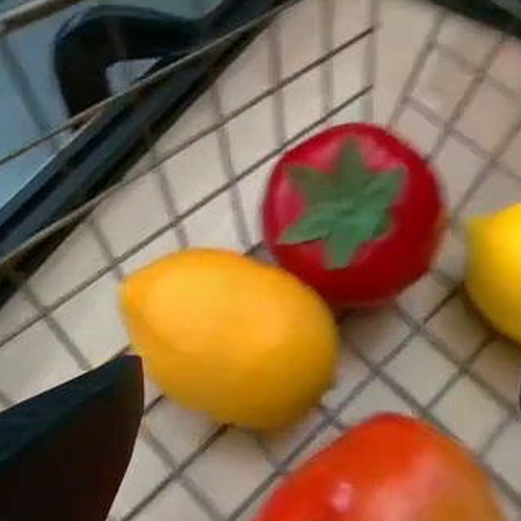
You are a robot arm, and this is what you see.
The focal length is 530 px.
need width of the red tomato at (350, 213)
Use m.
Roughly 0.068 meters
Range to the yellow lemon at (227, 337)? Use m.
Roughly 0.169 meters
